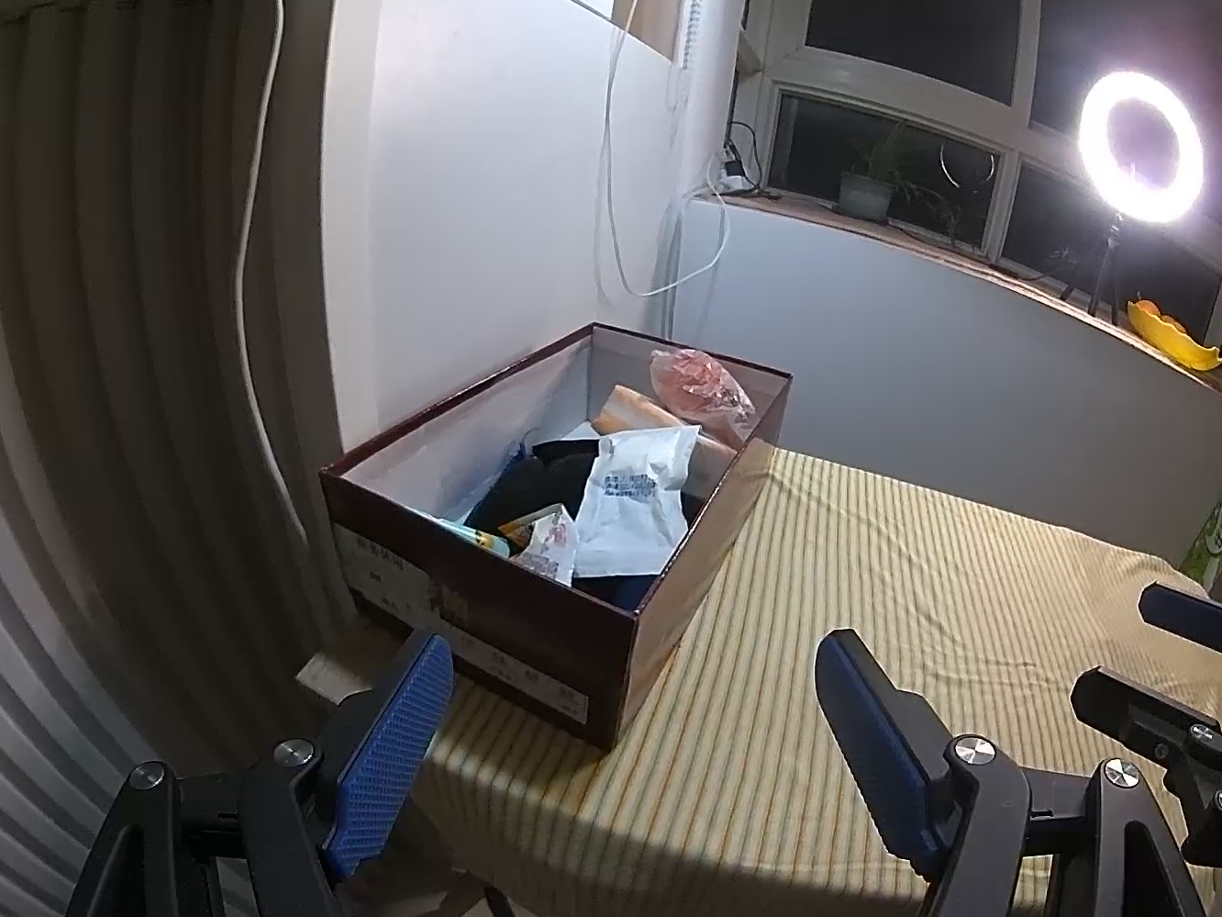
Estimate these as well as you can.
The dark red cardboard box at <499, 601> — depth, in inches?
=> ~9.3 inches
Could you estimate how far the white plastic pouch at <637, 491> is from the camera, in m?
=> ~0.346 metres
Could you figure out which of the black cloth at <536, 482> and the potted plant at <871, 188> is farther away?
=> the potted plant
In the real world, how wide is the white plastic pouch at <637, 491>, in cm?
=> ~6.0 centimetres
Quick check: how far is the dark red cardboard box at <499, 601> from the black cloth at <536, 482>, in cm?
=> ~14.9 centimetres
